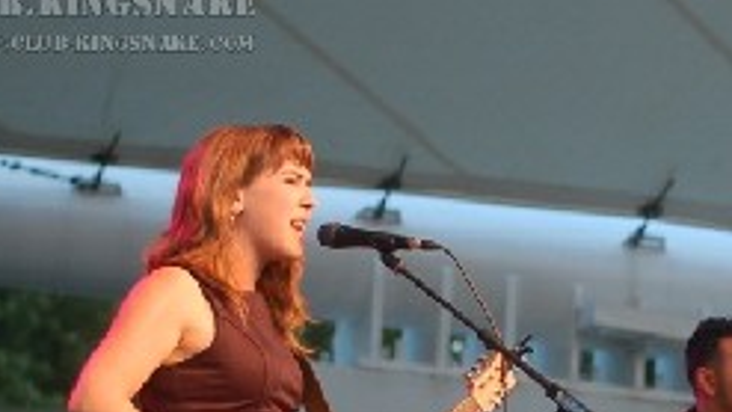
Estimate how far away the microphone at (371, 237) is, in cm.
689.5
